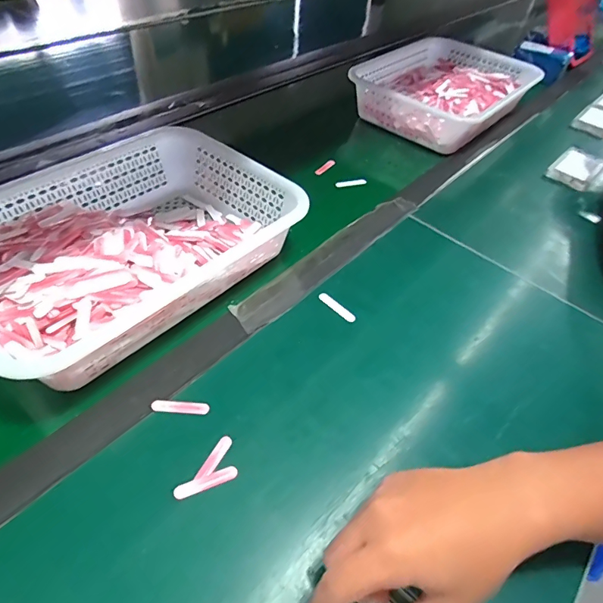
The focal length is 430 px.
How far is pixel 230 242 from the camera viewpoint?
53.4cm

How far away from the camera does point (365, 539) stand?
267 mm

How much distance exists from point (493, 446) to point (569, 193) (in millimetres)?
535

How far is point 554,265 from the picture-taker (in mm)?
596

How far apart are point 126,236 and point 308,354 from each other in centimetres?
23.4

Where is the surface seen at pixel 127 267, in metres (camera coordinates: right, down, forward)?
(-0.174, -0.034, 0.429)

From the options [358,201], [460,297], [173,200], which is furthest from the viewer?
[358,201]

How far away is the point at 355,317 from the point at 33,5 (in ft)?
5.418

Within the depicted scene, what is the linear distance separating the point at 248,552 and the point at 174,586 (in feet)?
0.183

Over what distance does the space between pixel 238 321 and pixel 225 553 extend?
0.731 feet

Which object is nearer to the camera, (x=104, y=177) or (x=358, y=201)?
(x=104, y=177)

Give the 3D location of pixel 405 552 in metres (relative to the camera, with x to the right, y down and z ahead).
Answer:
(0.061, 0.147, 0.251)

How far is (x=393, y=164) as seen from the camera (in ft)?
2.753

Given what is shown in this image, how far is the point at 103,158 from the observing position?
1.806 feet

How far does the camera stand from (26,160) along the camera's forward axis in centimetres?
65.2

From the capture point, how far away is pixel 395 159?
0.828m

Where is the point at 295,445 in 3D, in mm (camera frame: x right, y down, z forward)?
(-6, 128, 384)

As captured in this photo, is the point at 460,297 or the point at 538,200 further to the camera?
the point at 538,200

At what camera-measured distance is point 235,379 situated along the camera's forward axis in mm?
418

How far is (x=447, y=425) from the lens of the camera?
16.21 inches

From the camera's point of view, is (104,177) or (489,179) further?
(489,179)

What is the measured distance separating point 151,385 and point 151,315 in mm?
66

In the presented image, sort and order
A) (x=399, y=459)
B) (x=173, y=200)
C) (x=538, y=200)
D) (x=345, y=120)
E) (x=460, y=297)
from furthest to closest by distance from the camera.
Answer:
(x=345, y=120) > (x=538, y=200) > (x=173, y=200) > (x=460, y=297) > (x=399, y=459)
